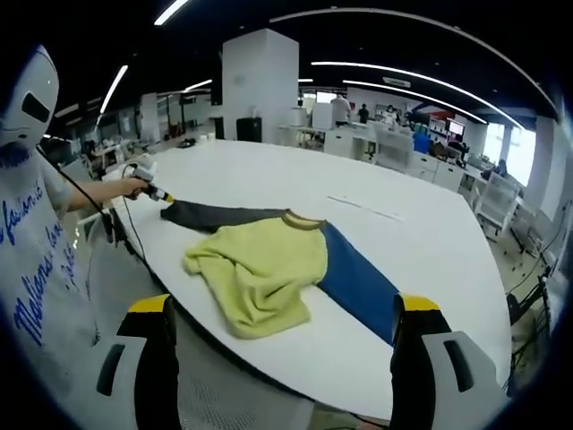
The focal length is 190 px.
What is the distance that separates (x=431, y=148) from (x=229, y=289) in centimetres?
259.4

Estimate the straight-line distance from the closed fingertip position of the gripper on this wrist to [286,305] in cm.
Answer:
19.4

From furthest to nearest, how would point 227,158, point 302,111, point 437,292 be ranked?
point 302,111 > point 227,158 > point 437,292

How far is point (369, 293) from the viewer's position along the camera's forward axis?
32.5cm

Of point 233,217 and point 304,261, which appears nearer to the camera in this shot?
point 304,261

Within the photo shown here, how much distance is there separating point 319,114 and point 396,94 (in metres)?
4.79

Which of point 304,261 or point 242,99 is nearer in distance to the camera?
point 304,261

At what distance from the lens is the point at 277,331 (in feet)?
0.88

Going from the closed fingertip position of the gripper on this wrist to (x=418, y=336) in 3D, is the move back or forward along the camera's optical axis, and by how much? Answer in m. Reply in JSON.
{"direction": "back", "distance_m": 0.074}

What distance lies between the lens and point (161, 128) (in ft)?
15.73

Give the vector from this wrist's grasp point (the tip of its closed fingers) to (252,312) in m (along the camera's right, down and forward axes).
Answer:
(-0.063, 0.100, 0.146)

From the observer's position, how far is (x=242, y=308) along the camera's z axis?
0.927ft

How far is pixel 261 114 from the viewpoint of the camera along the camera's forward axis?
2735 millimetres

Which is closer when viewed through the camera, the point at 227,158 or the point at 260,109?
the point at 227,158

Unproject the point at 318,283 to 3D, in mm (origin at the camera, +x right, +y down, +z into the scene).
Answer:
(67, 134, 352)

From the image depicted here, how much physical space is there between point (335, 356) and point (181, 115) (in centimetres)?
670.7

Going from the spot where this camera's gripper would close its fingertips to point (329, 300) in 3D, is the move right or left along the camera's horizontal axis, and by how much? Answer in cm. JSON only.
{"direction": "right", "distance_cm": 7.3}

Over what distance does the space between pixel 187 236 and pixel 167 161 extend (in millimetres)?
972

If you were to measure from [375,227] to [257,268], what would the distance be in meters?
0.36

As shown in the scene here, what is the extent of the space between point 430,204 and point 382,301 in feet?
2.00

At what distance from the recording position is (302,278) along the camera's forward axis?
1.099 ft

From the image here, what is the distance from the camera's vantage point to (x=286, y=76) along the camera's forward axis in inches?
107.16

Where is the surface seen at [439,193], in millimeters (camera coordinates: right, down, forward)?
(826, -115, 755)

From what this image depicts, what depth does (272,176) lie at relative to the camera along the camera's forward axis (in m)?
0.83

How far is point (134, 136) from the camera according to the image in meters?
4.26

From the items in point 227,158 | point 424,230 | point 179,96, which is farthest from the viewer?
point 179,96

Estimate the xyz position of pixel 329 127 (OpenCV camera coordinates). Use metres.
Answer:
(0.623, -1.214, 2.373)
